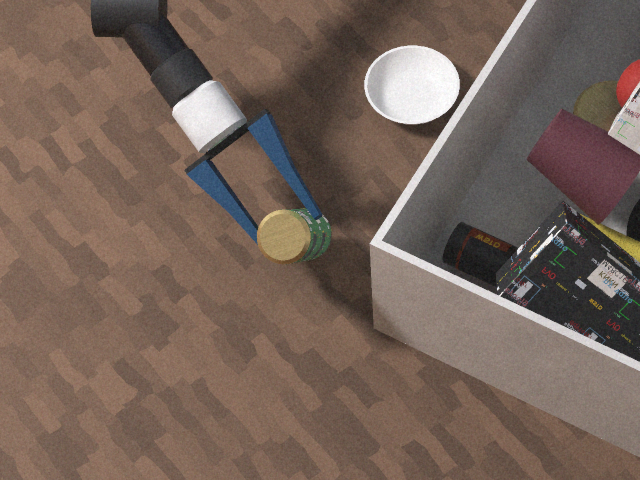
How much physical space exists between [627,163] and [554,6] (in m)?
0.225

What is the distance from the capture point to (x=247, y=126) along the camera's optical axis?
2064 millimetres

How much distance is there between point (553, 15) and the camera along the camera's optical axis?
2.190 meters

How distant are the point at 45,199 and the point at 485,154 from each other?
1.539 feet

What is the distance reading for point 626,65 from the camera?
7.402 feet

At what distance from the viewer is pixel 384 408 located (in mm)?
2062

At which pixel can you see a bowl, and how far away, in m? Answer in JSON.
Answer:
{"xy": [412, 84], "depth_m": 2.255}

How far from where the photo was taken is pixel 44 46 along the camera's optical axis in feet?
7.573

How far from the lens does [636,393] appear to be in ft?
6.298

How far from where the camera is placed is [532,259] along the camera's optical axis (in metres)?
1.959

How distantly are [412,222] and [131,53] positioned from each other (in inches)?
17.37

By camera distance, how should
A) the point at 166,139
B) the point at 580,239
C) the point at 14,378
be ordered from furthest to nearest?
the point at 166,139 → the point at 14,378 → the point at 580,239

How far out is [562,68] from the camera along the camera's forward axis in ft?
7.408

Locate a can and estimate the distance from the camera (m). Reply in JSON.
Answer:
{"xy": [293, 236], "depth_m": 1.999}

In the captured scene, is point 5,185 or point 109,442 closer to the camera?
point 109,442

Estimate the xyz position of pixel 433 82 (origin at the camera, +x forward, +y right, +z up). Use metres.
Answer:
(2.254, 0.123, 0.171)

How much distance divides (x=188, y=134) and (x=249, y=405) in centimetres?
27.7

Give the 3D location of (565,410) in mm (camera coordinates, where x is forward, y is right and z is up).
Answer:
(2027, 240, -167)

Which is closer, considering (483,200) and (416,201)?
(416,201)
